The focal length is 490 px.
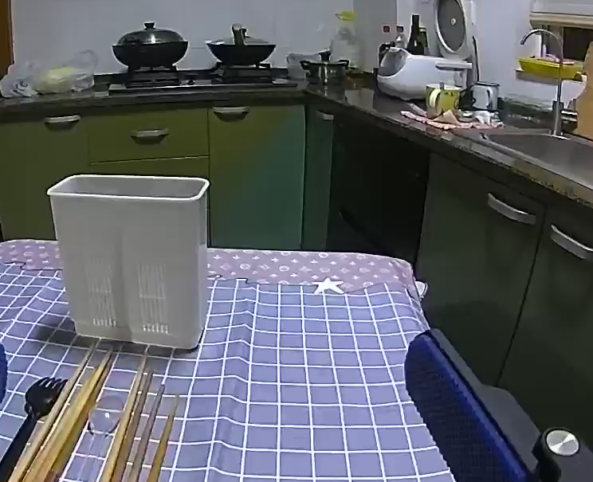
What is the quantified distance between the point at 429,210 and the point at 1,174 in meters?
1.545

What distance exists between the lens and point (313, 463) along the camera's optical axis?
344 mm

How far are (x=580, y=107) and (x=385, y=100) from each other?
66.3 centimetres

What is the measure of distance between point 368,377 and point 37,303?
0.377m

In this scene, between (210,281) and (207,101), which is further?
(207,101)

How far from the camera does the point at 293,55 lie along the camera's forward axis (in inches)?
91.60

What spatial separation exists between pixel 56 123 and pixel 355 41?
151.0 cm

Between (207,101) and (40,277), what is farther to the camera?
(207,101)

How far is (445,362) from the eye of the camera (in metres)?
0.101

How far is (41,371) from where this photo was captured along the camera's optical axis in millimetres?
405

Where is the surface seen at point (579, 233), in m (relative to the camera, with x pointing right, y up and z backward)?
(0.475, 0.003, -0.722)

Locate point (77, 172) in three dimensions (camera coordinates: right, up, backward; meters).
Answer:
(-0.833, 0.260, -1.737)

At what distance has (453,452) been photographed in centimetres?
9.2

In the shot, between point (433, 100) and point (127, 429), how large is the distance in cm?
112.6

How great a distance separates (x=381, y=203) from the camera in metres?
1.419

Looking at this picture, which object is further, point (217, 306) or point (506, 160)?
point (506, 160)

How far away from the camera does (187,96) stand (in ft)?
5.781

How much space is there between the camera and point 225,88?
183.0 cm

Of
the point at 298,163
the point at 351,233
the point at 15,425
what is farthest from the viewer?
the point at 298,163

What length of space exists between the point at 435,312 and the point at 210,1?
1.771 meters

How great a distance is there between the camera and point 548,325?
80.2 cm

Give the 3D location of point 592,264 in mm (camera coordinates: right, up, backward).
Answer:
(488, -47, -696)

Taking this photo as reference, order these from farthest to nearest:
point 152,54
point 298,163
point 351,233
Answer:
point 298,163, point 152,54, point 351,233
